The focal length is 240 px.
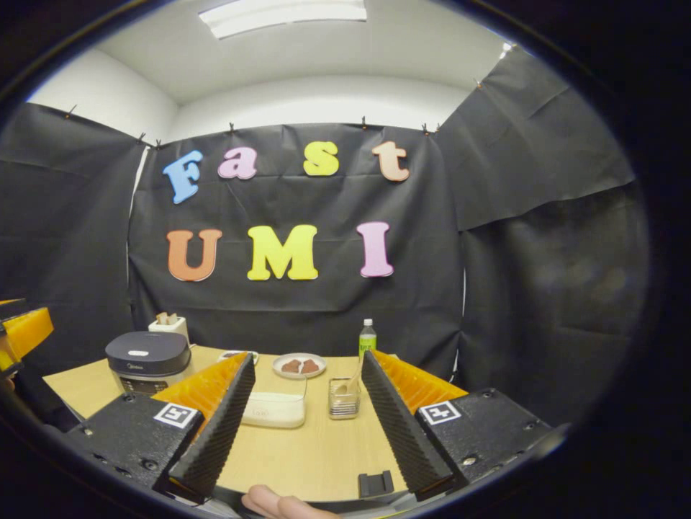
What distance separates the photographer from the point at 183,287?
0.947 m

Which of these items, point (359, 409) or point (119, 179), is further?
point (119, 179)

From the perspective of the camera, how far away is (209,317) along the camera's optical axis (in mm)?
967

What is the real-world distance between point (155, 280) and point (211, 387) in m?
1.217

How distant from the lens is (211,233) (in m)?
1.035

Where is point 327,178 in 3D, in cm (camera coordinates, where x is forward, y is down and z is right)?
(115.2, -48.5, -8.3)

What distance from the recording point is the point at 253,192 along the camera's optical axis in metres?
1.090

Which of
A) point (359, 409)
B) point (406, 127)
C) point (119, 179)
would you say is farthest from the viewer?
point (406, 127)

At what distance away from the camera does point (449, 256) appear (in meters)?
1.126

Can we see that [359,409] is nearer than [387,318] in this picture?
Yes

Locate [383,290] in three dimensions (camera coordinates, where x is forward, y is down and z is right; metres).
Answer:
(1.132, 0.170, 0.191)

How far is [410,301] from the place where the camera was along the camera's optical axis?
113.0cm

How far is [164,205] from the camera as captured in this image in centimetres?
97.0

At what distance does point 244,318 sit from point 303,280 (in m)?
0.366

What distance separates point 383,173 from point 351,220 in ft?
1.187

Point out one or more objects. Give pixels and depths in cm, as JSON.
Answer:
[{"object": "chopstick holder", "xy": [343, 398], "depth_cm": 47.9}, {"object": "rice container", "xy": [276, 409], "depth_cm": 41.5}]

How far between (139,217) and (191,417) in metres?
1.420

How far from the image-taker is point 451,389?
0.087 m
